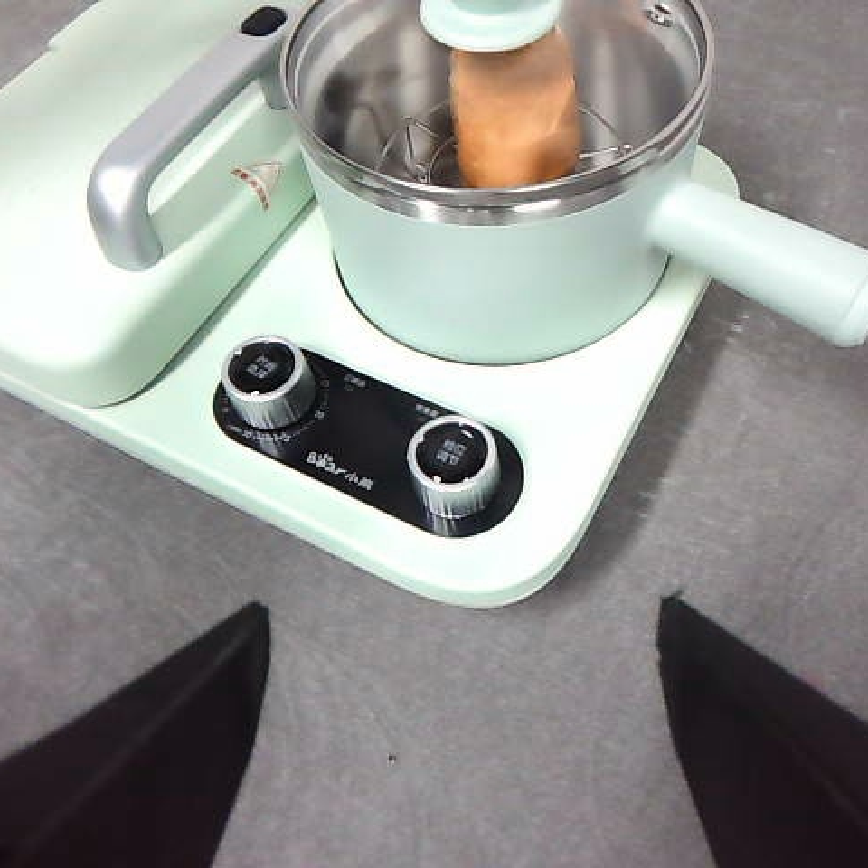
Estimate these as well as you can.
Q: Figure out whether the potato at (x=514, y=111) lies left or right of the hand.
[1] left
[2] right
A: 2
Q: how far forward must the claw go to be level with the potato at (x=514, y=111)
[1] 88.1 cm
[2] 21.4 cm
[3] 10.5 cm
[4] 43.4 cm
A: 2
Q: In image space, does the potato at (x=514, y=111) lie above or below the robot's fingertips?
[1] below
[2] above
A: 2
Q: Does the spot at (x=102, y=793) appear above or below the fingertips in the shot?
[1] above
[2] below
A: 2
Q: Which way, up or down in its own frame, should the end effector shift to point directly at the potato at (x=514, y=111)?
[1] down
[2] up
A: 2
